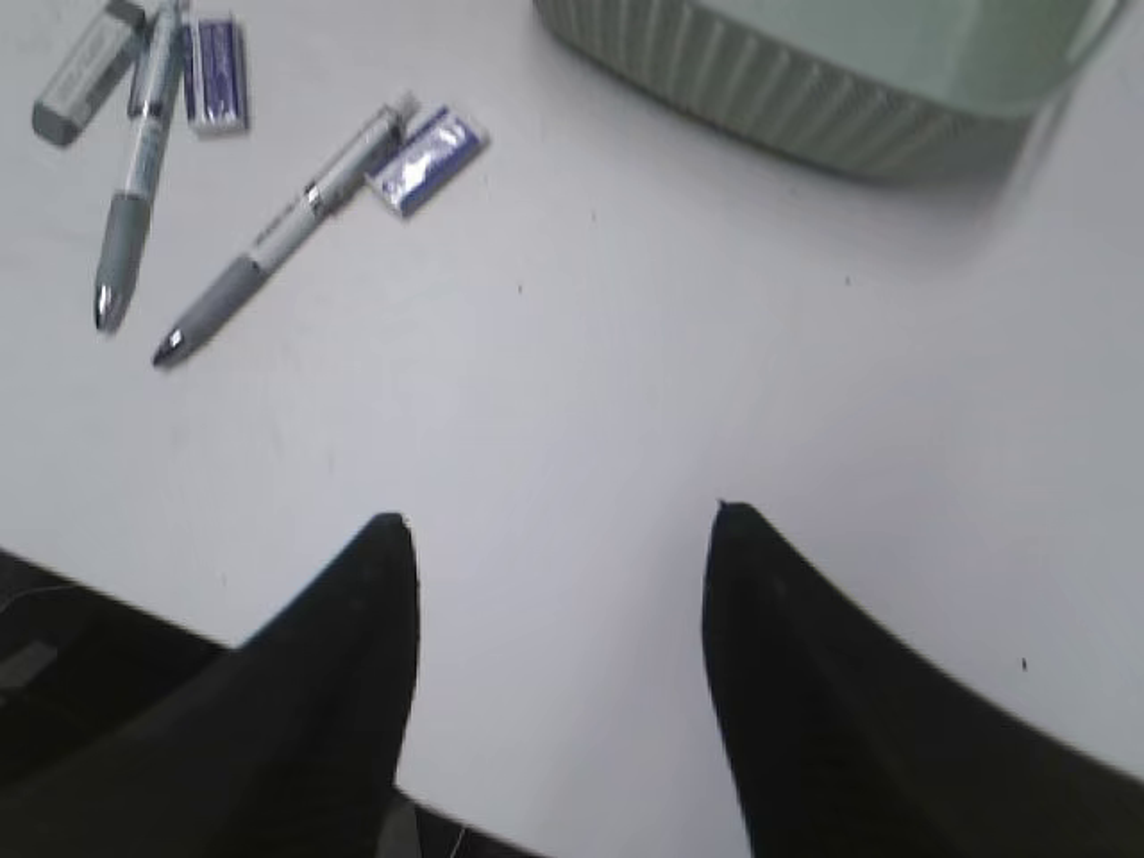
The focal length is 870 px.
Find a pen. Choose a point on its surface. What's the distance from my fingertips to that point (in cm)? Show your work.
Where the fingertips would meet: at (567, 579), depth ≈ 12.1 cm
Pen: at (383, 133), depth ≈ 34.0 cm
Forward = object depth - fingertip depth = 34.0 - 12.1 = 21.9 cm
Right of the fingertips ≈ -7.3 cm
Down from the fingertips ≈ -12.7 cm
Straight-line distance = sqrt(forward^2 + right^2 + down^2) = sqrt(21.9^2 + (-7.3)^2 + (-12.7)^2) = 26.3 cm
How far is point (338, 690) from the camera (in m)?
0.08
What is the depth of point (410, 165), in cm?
33.9
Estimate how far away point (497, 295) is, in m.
0.34
